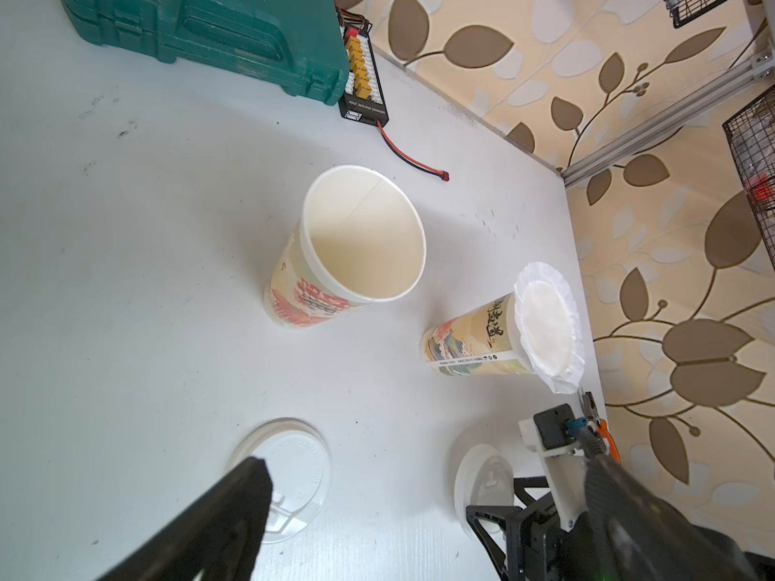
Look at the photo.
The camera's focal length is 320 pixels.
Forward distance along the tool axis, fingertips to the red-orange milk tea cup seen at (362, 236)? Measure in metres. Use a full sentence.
In the pointing direction, the distance still to close between the jaws and the red-orange milk tea cup seen at (362, 236) is 0.195 metres.
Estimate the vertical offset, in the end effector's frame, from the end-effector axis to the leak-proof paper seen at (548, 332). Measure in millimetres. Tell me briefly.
Shift 80 millimetres down.
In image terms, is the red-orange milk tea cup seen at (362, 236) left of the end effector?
yes
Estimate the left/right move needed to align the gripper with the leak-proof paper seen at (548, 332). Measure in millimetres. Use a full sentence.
With respect to the gripper tips, the lateral displacement of the leak-proof paper seen at (548, 332) is 111 millimetres to the right.
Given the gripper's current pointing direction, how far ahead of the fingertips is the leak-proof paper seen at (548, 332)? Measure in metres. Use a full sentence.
Depth-wise, along the approach, the leak-proof paper seen at (548, 332) lies in front of the fingers by 0.188 metres.
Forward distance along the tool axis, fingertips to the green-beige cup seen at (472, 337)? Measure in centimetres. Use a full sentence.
Looking down the gripper's axis, the fingertips are behind the green-beige cup seen at (472, 337) by 21.4 centimetres.
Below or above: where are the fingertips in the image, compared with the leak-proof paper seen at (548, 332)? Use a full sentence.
The fingertips appear below the leak-proof paper seen at (548, 332) in the image.
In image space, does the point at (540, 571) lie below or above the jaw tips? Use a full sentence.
The point at (540, 571) appears below the jaw tips in the 2D image.
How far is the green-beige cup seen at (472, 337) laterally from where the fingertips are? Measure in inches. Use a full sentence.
For the fingers to line up with the green-beige cup seen at (472, 337), the hand should shift 1.8 inches to the right.
